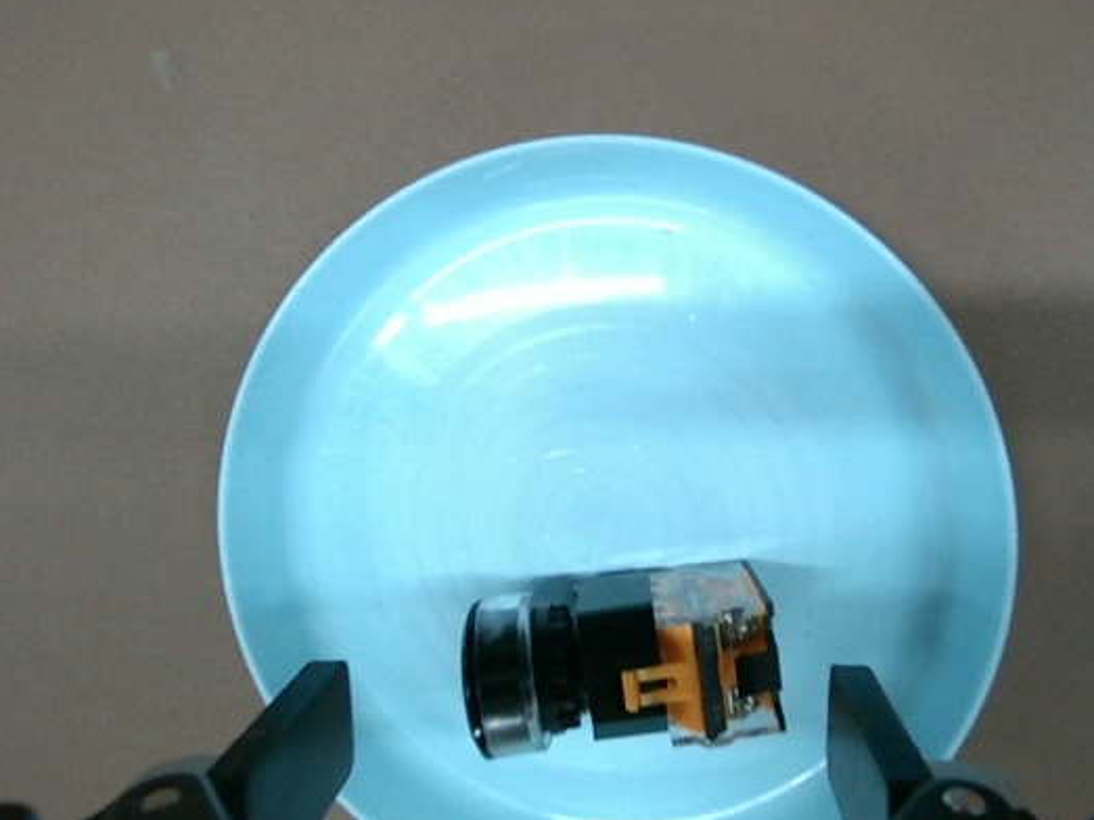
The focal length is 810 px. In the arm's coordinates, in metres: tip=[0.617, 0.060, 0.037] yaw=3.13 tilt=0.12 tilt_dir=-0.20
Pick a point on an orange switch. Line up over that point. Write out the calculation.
Orange switch: at (624, 657)
Going straight down, the gripper lands at: (594, 697)
Gap right in the picture ≈ 0.006 m
Gap up in the picture ≈ 0.008 m
Picture right, in the arm's axes = (cos(yaw), sin(yaw)) = (cos(3.13), sin(3.13)) = (-1.000, 0.012)
Picture up, in the arm's axes = (-sin(yaw), cos(yaw)) = (-0.012, -1.000)
Move = gap right × picture right + gap up × picture up = 0.006 × (-1.000, 0.012) + 0.008 × (-0.012, -1.000) = (-0.006, -0.008) m
Goal = tip + move = (0.617, 0.060) + (-0.006, -0.008) = (0.611, 0.052) m
Length of the move = √((-0.006)² + (-0.008)²) = 0.010 m
Lined up before moving (within 0.02 m)? 0.010 < 0.02, so yes
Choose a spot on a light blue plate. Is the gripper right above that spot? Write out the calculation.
Light blue plate: at (595, 356)
Going straight down, the gripper lands at: (594, 697)
Gap right in the picture ≈ -0.003 m
Gap up in the picture ≈ 0.071 m
Picture right, in the arm's axes = (cos(yaw), sin(yaw)) = (cos(3.13), sin(3.13)) = (-1.000, 0.012)
Picture up, in the arm's axes = (-sin(yaw), cos(yaw)) = (-0.012, -1.000)
Move = gap right × picture right + gap up × picture up = -0.003 × (-1.000, 0.012) + 0.071 × (-0.012, -1.000) = (0.002, -0.071) m
Goal = tip + move = (0.617, 0.060) + (0.002, -0.071) = (0.619, -0.011) m
Length of the move = √(0.002² + (-0.071)²) = 0.071 m
Lined up (within 0.02 m)? 0.071 ≥ 0.02, so no
